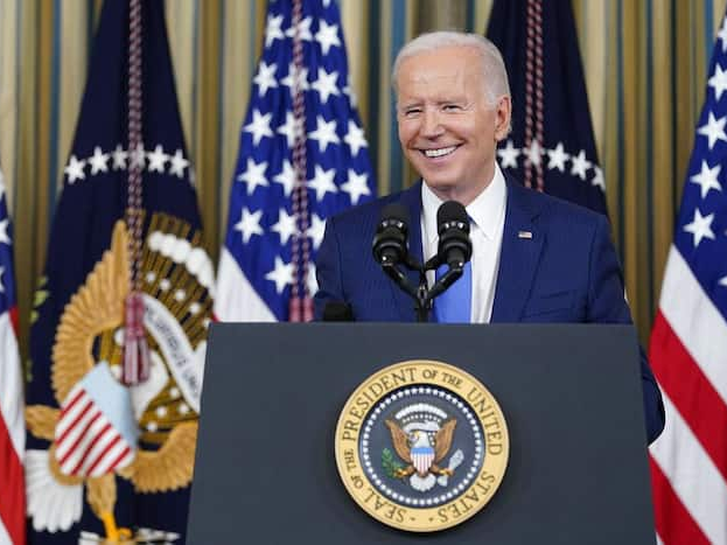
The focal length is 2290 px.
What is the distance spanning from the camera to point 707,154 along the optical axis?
27.4 feet

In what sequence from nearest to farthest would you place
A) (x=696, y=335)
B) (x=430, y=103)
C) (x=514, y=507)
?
(x=514, y=507)
(x=430, y=103)
(x=696, y=335)

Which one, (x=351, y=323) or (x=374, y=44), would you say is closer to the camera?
(x=351, y=323)

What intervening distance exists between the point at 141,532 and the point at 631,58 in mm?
2726

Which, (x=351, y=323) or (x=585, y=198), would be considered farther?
(x=585, y=198)

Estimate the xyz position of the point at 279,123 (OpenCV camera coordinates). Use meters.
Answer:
(-0.32, -0.57, 8.81)

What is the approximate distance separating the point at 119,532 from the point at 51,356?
700 mm

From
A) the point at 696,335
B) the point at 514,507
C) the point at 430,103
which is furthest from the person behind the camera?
the point at 696,335

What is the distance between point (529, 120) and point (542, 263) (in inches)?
166

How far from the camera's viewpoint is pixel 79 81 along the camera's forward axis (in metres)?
9.46

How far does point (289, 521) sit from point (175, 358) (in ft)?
18.7

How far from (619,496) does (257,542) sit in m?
0.48

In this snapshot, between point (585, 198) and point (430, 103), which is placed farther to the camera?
point (585, 198)

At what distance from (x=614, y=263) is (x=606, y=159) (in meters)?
4.79

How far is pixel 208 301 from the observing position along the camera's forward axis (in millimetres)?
8702

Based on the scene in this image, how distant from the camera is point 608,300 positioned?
438cm

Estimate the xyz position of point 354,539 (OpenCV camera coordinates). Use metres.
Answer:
(-0.01, 0.35, 2.99)

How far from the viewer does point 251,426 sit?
3127mm

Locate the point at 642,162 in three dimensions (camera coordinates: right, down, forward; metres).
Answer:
(1.13, -0.45, 9.31)

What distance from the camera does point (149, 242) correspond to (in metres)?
8.72

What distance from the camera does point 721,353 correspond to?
813 centimetres

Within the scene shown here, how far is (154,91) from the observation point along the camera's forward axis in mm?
8921

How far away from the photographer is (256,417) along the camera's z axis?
3131mm
